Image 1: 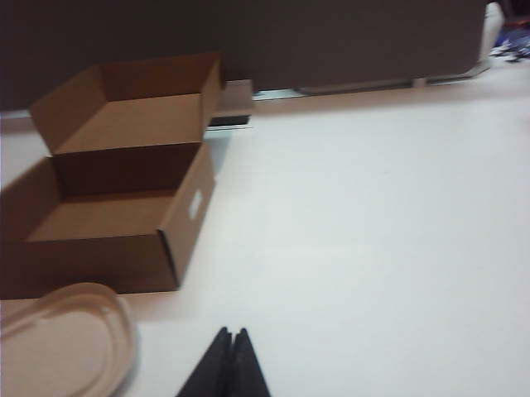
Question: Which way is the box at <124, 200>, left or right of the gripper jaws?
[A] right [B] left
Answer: B

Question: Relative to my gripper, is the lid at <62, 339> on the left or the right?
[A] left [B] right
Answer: A

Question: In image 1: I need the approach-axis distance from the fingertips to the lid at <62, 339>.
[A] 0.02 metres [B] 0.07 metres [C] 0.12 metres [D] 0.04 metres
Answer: C

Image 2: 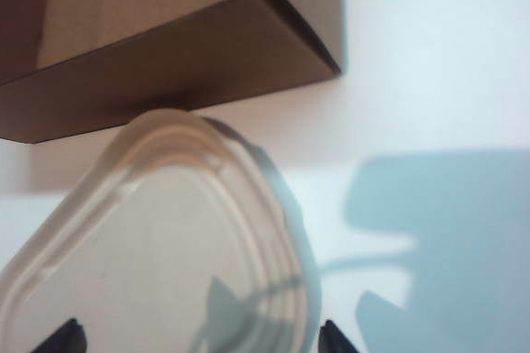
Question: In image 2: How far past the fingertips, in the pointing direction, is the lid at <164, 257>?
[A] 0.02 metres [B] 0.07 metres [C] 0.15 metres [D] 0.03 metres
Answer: B

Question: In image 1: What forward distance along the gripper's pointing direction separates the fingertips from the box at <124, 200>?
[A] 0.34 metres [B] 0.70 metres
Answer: A

